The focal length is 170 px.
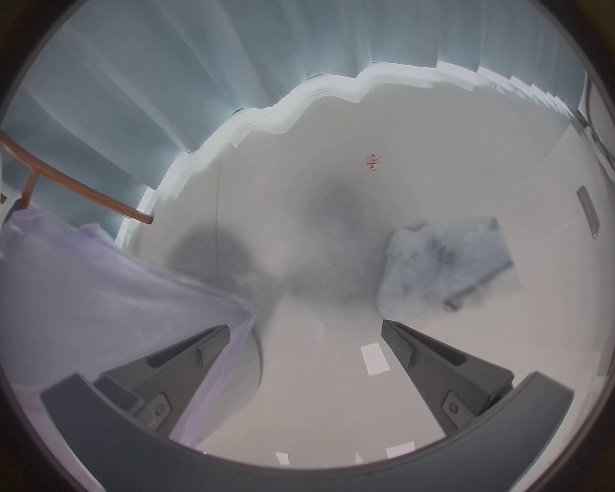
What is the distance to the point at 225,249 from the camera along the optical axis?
24.5 centimetres

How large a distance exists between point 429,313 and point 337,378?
11.9cm

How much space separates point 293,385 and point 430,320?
0.161m

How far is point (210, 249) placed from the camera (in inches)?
10.04

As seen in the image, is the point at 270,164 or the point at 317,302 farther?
the point at 270,164

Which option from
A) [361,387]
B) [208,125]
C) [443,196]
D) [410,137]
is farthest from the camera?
[208,125]

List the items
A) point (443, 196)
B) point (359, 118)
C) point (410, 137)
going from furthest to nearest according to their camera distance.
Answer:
point (359, 118) > point (410, 137) > point (443, 196)

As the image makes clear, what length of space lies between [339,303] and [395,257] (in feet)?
0.247

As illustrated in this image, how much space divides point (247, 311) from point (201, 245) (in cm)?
15.4

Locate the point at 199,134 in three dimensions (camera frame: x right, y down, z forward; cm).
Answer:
(-25.6, -26.5, 30.5)

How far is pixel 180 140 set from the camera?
0.952 ft

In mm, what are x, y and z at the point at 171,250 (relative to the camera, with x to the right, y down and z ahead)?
(-292, 10, 294)

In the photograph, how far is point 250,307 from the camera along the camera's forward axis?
0.661 ft

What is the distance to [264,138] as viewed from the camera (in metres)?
0.312

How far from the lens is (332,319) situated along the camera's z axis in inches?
6.65

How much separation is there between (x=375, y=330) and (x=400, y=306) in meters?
0.048

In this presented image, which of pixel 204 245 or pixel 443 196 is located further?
pixel 204 245

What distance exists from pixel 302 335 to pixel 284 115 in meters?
0.437

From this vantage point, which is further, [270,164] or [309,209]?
[270,164]

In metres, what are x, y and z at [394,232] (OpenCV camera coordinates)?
(0.100, -0.016, 0.177)

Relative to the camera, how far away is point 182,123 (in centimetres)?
25.7

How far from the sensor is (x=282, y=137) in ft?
0.969

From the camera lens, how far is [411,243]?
0.136 meters
